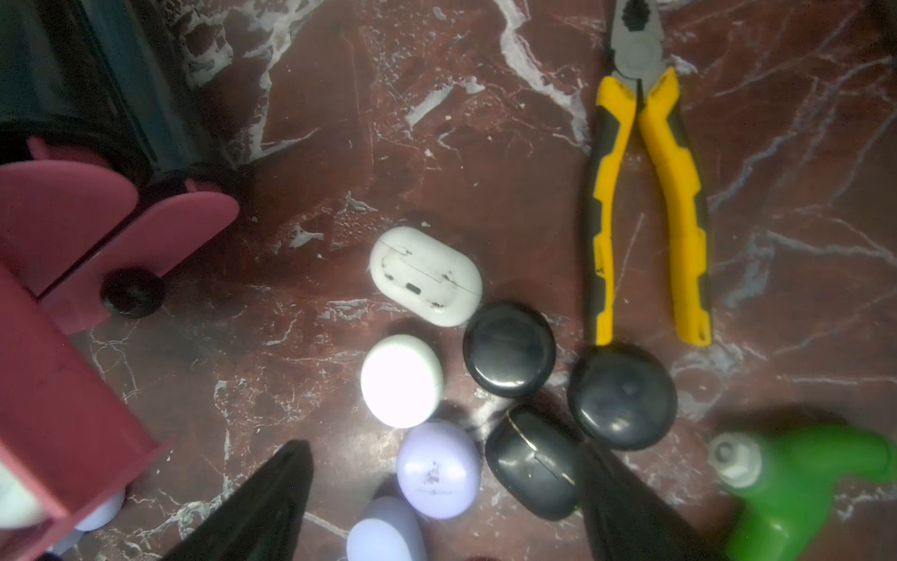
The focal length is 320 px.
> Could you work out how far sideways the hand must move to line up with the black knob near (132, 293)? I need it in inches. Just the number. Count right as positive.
-7.6
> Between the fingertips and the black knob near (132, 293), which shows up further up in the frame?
the black knob near (132, 293)
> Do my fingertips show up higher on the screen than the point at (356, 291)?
no
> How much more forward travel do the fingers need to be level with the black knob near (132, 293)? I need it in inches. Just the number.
4.2
